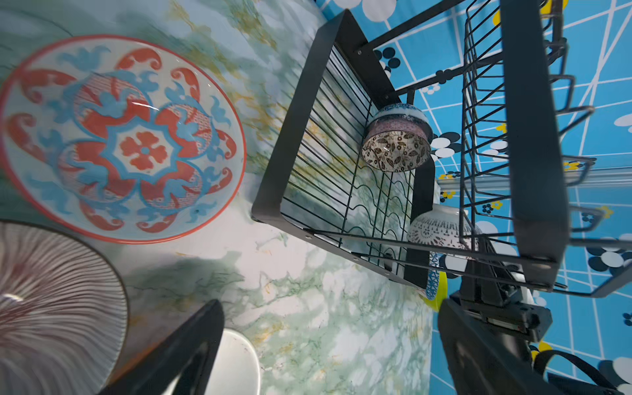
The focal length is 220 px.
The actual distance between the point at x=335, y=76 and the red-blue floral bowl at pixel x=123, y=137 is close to 312 millimeters.
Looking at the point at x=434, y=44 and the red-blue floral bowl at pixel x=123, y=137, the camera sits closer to the red-blue floral bowl at pixel x=123, y=137.
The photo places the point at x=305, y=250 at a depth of 318 millimeters.
